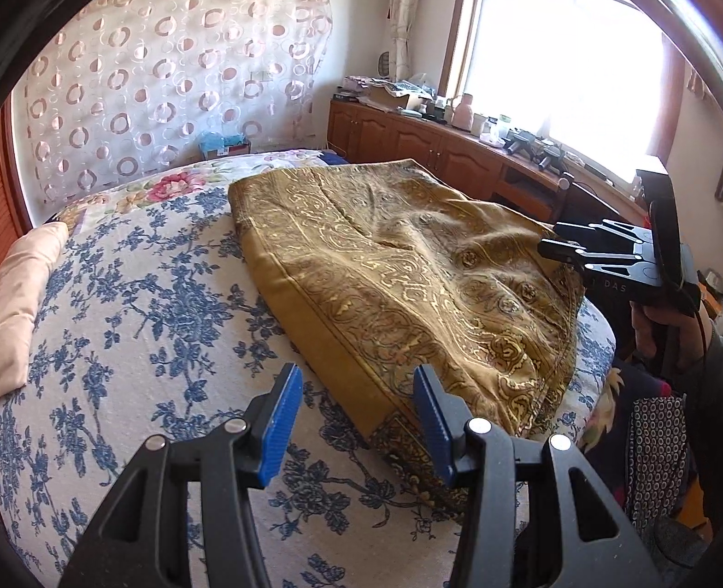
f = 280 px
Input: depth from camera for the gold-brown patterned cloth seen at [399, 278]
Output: Around 19.7 cm
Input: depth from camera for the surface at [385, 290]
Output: Around 17.5 cm
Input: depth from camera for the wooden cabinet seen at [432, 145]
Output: Around 132.8 cm
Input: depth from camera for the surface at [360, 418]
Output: Around 13.5 cm
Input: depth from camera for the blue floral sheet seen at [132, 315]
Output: Around 16.6 cm
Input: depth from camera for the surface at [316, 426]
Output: Around 13.9 cm
